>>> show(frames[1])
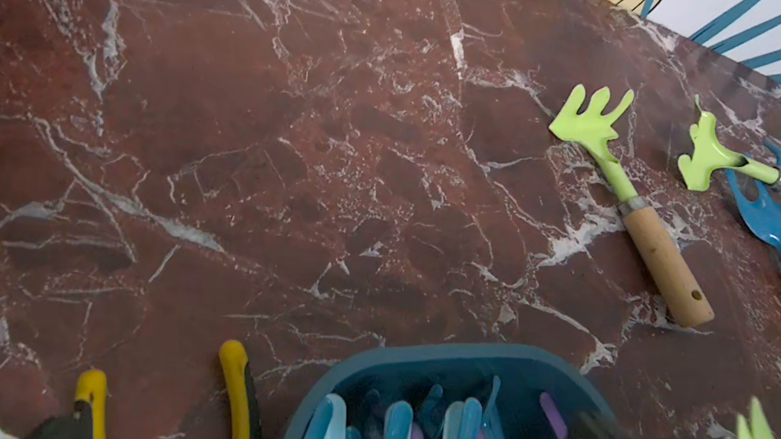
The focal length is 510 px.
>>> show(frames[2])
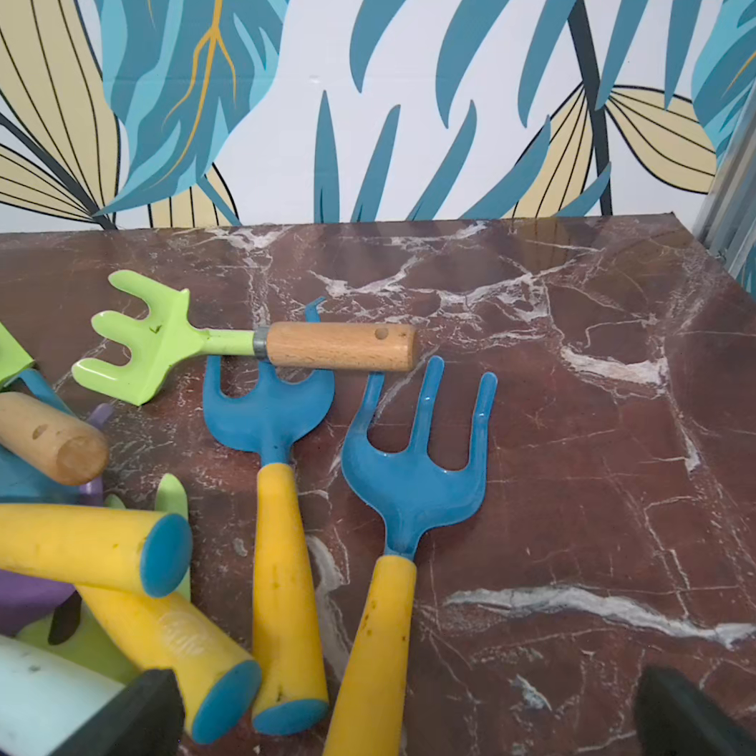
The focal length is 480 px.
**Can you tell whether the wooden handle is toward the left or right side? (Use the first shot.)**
right

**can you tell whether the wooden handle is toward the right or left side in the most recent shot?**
left

